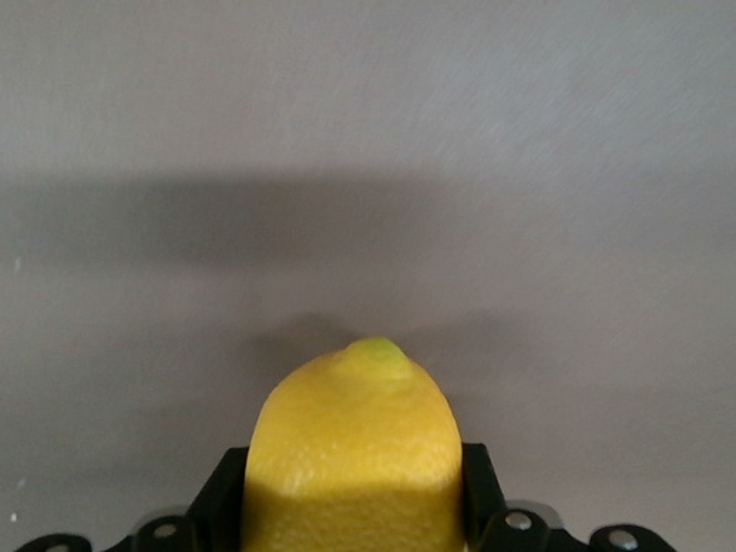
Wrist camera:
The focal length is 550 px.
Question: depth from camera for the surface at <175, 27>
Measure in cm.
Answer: 17.3 cm

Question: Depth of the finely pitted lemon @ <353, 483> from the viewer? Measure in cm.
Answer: 12.3 cm

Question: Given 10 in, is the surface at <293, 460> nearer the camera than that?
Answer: yep

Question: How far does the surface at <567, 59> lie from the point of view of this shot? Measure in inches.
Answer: 6.6 in

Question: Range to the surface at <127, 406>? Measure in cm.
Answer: 20.0 cm

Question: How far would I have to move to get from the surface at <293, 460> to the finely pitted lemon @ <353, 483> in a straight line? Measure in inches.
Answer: 0.6 in

